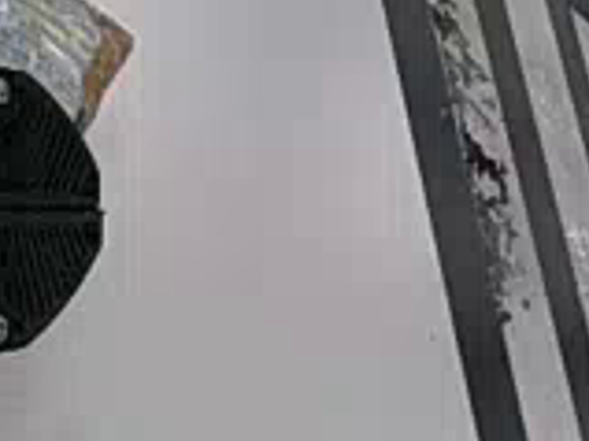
When the point at (557, 302) and the point at (427, 239) are compared by distance to the camera, the closer is the point at (427, 239).
Comparing the point at (116, 261) with the point at (494, 87), the object at greater depth is the point at (494, 87).
The point at (494, 435) sits 2.15 m from the camera.
The z-distance from the camera to the point at (527, 313) is 2.55 m.
Looking through the camera, the point at (490, 198) is about 2.59 m away.
